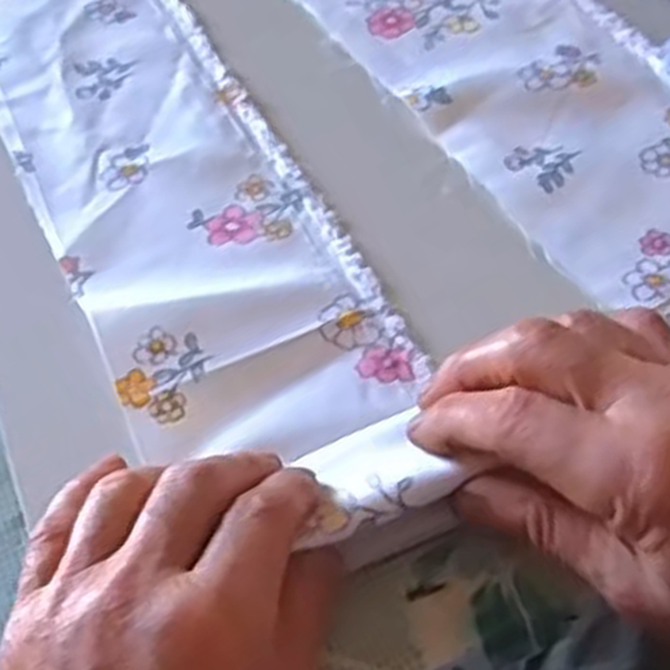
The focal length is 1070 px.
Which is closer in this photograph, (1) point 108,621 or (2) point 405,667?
(1) point 108,621

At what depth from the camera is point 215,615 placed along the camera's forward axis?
0.908ft

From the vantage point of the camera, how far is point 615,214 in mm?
442

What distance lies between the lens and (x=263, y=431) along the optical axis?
38.8 cm

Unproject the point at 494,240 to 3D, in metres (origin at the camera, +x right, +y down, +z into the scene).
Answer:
(0.066, -0.039, 0.442)

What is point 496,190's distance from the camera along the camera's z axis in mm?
455

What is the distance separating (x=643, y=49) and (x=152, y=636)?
1.208ft

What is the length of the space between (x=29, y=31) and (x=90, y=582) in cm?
35.8

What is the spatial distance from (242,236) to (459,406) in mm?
149

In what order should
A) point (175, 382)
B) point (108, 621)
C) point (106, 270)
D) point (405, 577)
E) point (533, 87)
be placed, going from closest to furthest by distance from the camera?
1. point (108, 621)
2. point (405, 577)
3. point (175, 382)
4. point (106, 270)
5. point (533, 87)

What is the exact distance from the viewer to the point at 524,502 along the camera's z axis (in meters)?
0.337

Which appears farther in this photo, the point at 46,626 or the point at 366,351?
the point at 366,351

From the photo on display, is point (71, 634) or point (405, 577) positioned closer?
point (71, 634)

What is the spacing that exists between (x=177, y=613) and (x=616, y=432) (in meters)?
0.131

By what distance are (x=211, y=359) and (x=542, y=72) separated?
0.216 m

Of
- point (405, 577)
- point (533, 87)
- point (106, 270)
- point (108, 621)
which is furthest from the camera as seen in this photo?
point (533, 87)

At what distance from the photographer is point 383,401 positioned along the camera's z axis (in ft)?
1.278

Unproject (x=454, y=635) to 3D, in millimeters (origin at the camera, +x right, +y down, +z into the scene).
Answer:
(38, 97, 346)

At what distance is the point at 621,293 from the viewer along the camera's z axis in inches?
16.31

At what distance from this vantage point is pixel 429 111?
487mm

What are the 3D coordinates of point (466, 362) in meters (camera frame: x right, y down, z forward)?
(0.043, 0.009, 0.352)

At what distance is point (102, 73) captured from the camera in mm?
528

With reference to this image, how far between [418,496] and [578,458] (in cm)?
5.8
